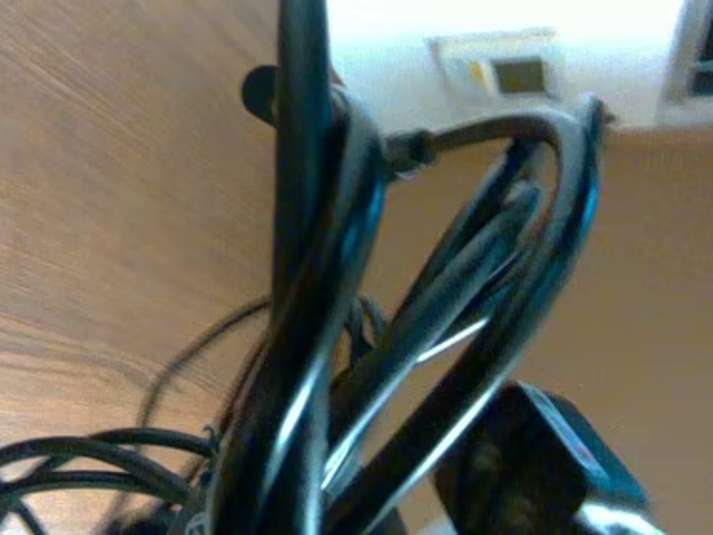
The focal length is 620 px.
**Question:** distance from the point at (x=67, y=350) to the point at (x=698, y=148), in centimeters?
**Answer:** About 74.4 centimeters apart.

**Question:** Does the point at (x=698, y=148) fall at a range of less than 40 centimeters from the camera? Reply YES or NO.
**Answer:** NO.

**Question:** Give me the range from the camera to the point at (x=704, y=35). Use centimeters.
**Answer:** I'd estimate 71.7 centimeters.

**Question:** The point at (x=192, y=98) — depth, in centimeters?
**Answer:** About 50.9 centimeters.

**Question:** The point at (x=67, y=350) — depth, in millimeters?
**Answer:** It's roughly 396 millimeters from the lens.

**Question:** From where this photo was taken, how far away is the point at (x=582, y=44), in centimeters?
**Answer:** I'd say 68.1 centimeters.

